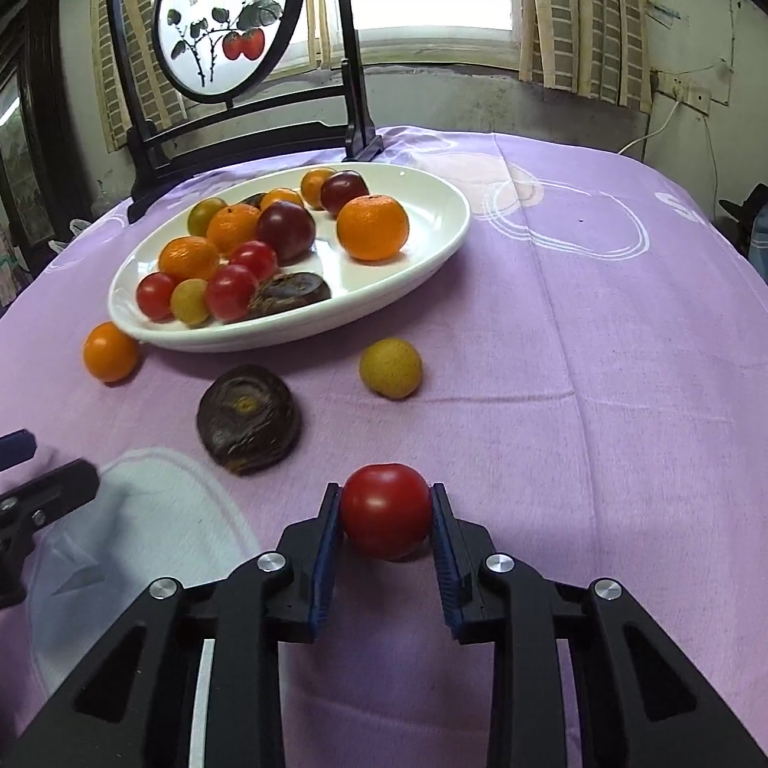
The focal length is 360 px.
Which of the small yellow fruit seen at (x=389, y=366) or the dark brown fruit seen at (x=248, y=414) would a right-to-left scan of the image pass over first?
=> the small yellow fruit
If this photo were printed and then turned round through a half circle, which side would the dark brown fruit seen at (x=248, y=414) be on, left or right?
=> right
